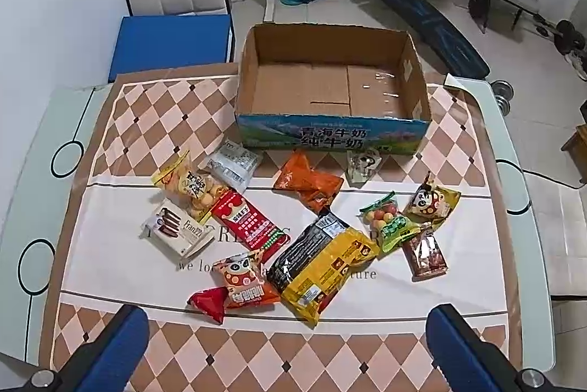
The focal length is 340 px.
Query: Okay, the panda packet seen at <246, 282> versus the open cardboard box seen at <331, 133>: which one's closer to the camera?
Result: Closer: the panda packet
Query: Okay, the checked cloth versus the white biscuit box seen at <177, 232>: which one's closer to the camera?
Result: Closer: the checked cloth
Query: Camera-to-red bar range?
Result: 585 millimeters.
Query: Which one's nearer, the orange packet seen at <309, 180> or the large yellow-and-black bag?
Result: The nearer one is the large yellow-and-black bag.
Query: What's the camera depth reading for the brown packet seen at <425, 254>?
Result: 544 millimeters or so.
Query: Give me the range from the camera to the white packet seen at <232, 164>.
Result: Maybe 632 millimeters.
